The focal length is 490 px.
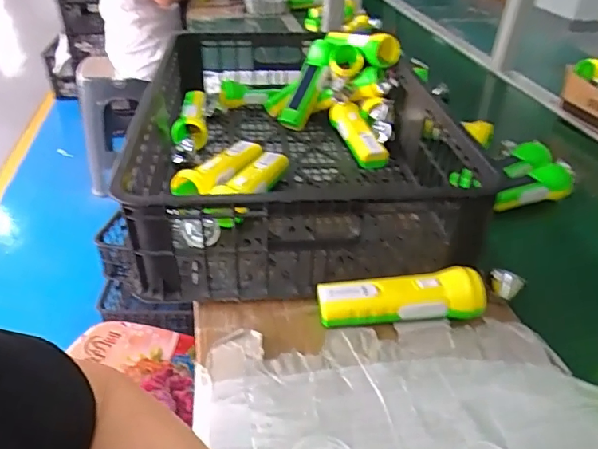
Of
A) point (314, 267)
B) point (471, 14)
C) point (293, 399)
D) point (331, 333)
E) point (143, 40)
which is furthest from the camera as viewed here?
point (143, 40)

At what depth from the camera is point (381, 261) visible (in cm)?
56.3

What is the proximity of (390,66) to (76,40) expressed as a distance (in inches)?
50.82

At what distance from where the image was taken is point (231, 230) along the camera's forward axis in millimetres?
618

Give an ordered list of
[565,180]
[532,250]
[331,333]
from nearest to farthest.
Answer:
[331,333], [565,180], [532,250]

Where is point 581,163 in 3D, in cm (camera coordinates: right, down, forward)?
(44.1, -9.5, 77.7)

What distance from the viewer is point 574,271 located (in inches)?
31.07

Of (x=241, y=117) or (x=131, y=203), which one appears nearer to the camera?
(x=131, y=203)

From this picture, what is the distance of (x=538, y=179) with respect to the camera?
0.64 meters

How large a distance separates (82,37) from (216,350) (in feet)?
4.89

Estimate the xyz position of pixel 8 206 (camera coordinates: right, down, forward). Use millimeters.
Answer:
(-1435, -90, 2348)

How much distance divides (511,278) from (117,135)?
183.5 cm

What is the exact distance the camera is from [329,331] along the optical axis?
49.1 centimetres

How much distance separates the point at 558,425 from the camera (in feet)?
1.33

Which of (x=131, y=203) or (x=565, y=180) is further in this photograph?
(x=565, y=180)

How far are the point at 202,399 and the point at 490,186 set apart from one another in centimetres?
32.1

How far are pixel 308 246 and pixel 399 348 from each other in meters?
0.13

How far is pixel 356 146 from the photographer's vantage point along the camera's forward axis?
0.73 metres

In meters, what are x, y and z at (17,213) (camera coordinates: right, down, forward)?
(-1.330, -0.053, 2.252)

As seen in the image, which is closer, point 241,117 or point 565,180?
point 565,180

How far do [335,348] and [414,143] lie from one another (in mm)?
358

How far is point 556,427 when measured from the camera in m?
0.40

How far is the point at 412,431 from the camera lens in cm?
39.7
